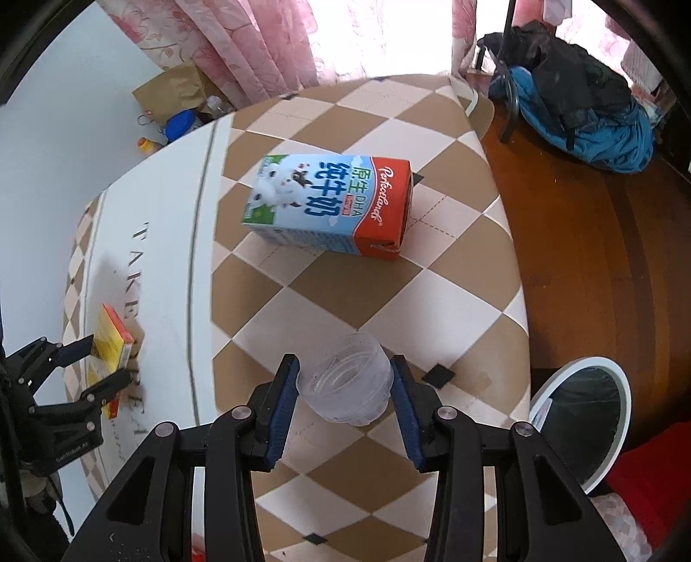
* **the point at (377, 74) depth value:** 0.574 meters
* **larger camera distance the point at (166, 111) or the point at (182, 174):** The point at (166, 111)
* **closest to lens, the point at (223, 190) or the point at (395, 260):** The point at (395, 260)
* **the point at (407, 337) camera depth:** 0.135 meters
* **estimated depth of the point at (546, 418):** 0.391 meters
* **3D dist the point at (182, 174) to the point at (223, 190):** 0.069 meters
